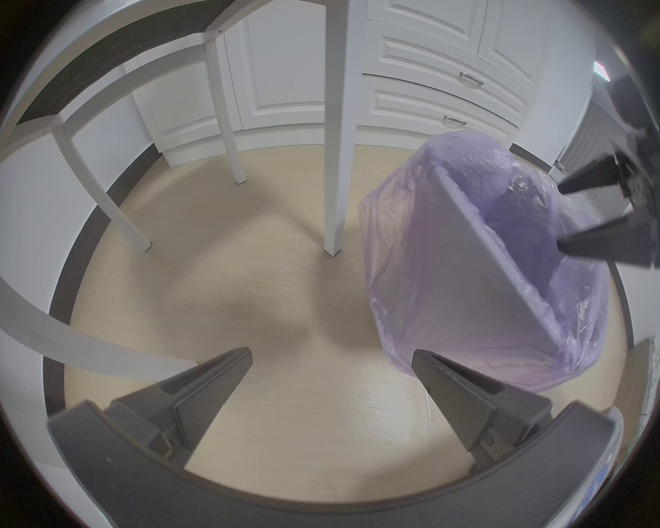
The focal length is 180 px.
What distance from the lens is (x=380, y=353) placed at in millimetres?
255

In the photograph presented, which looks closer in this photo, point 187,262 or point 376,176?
point 187,262

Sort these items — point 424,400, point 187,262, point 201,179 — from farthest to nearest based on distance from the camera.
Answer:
point 201,179, point 187,262, point 424,400

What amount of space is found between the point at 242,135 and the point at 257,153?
0.316 feet

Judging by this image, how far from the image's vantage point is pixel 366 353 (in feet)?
0.835

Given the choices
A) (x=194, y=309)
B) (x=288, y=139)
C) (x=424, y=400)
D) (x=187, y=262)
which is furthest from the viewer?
(x=288, y=139)

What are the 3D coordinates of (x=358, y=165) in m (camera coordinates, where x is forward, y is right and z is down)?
(0.526, 0.091, -0.320)

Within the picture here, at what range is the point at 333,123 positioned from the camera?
0.485 ft

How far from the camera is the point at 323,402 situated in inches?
8.48

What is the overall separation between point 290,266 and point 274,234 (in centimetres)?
9.0

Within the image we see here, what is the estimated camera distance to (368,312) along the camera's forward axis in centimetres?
29.0

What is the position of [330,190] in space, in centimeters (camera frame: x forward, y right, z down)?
(22.1, 0.1, -9.6)

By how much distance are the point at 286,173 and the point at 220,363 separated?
21.21 inches

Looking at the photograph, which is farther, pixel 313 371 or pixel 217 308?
pixel 217 308

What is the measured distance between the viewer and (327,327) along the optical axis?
27.5 cm

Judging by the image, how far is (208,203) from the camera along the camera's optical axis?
1.395ft

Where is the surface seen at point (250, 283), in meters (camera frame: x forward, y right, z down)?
(0.310, -0.146, 0.035)

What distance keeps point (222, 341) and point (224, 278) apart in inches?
4.67

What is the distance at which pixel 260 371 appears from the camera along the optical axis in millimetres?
236

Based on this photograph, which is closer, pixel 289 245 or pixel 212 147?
pixel 289 245

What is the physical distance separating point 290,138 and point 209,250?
510 mm

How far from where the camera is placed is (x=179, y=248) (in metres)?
0.347

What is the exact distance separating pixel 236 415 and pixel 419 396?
0.277 m
